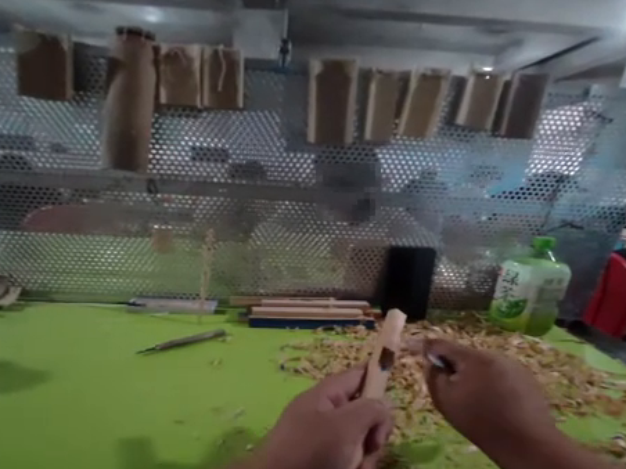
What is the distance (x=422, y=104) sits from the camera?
704 millimetres

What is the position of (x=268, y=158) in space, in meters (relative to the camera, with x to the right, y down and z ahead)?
(-0.337, -0.730, 3.453)

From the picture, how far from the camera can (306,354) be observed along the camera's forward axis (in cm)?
58.2

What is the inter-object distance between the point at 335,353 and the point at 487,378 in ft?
0.994

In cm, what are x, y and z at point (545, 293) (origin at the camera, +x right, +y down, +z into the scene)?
(36.7, 12.5, 70.2)

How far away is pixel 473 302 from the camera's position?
85.7cm

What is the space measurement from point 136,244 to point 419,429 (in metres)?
0.960

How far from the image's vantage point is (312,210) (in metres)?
1.538

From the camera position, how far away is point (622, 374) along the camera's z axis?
1.921ft

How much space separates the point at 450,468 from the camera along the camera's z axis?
1.157 ft

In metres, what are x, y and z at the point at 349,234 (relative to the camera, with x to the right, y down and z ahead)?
(0.111, 0.005, 1.378)

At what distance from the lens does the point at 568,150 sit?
0.772m

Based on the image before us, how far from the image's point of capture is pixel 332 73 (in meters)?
0.673

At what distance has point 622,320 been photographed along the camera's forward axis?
1600mm

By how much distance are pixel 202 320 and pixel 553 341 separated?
1.834 ft
